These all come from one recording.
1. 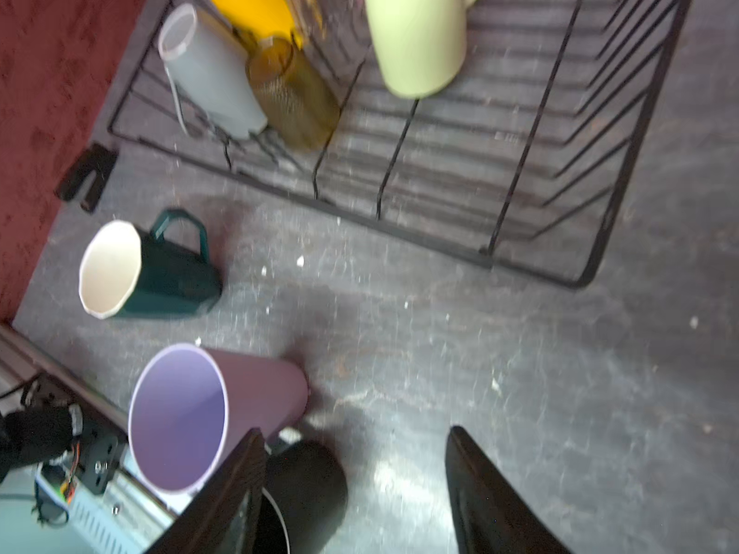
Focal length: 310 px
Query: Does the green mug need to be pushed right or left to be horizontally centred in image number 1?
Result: right
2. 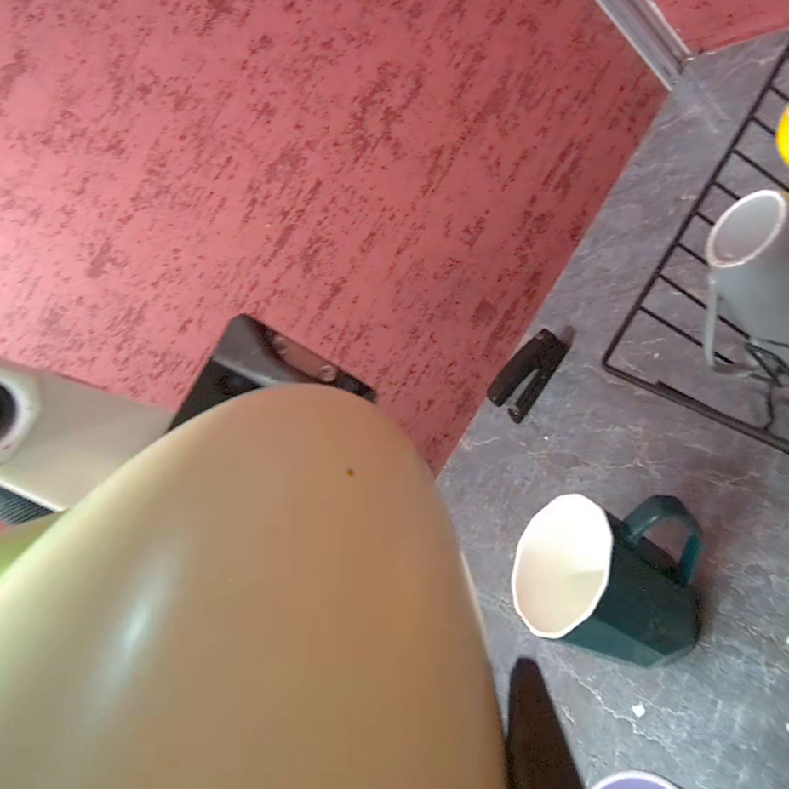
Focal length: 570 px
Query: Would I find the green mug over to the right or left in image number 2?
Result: right
